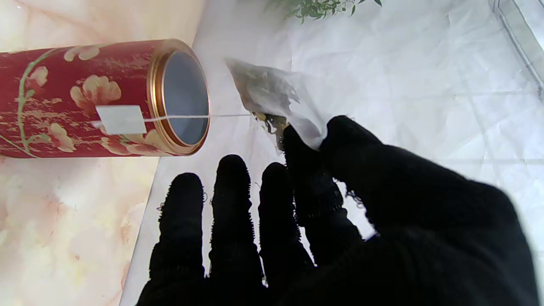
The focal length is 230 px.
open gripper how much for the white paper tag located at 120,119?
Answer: 22 mm
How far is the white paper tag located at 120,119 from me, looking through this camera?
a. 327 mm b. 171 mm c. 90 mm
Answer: b
